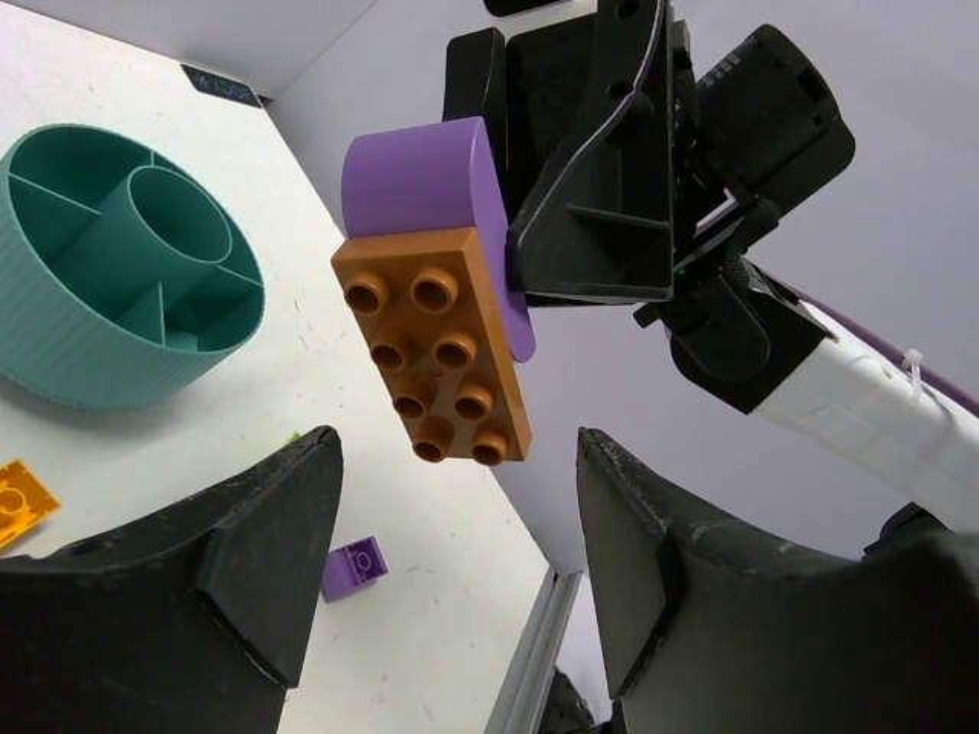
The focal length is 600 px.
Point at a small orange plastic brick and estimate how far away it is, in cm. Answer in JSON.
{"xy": [419, 294], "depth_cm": 12.5}
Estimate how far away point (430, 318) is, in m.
0.132
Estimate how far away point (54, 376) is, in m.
0.305
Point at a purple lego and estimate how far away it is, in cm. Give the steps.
Location: (355, 565)
Edges: (341, 547), (357, 587)
Size in the image = √((357 - 341)² + (587 - 547)²) = 43 px
Actual size ≈ 3.1 cm
Distance from the camera = focal length · actual size / size in the image = 600 · 3.1 / 43 = 43.3 cm
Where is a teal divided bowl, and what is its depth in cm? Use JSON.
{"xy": [130, 279], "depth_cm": 31.7}
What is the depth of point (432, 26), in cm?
70.4
